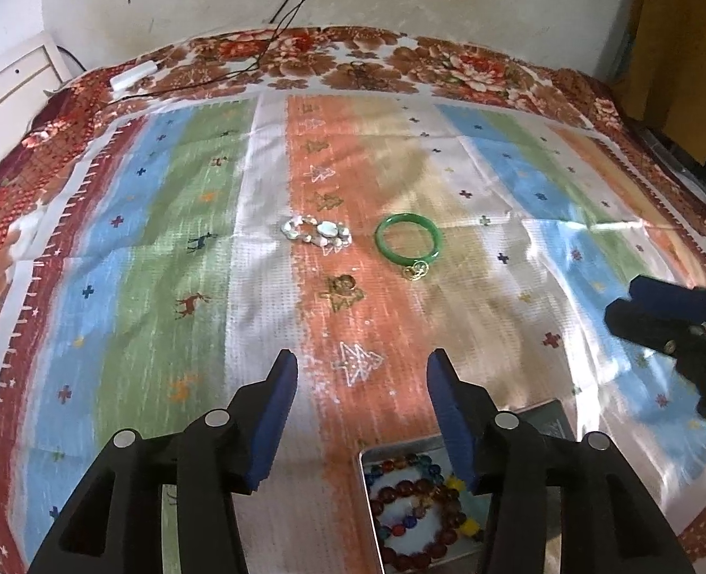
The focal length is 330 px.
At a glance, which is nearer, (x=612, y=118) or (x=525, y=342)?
(x=525, y=342)

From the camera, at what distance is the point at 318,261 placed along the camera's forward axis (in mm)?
319

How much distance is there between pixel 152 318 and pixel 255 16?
0.911 meters

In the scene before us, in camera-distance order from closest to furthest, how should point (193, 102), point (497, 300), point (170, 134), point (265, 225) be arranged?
point (497, 300) < point (265, 225) < point (170, 134) < point (193, 102)

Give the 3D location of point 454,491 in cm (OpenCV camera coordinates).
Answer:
(7.0, 14.5, 18.9)

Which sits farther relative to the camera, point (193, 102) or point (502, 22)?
point (502, 22)

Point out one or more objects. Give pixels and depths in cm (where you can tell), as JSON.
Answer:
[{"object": "striped cloth", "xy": [170, 273], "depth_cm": 28.9}, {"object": "green bangle", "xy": [409, 241]}, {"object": "white power strip", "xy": [132, 72], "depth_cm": 59.6}, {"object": "metal tin", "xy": [382, 554]}, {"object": "clear crystal bracelet", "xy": [318, 233]}]

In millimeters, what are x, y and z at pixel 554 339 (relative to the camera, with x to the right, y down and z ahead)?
(198, 53, 274)

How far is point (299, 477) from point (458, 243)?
11.11 inches

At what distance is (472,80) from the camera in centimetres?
72.9

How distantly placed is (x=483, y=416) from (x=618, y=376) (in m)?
0.308

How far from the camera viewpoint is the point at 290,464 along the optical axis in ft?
0.656

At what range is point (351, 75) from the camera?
657mm

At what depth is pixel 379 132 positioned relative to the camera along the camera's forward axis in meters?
0.494

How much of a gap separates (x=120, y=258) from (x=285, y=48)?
0.735 m

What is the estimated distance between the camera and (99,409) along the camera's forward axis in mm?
195

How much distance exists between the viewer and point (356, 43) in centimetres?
72.3

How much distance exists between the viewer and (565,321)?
0.940 feet
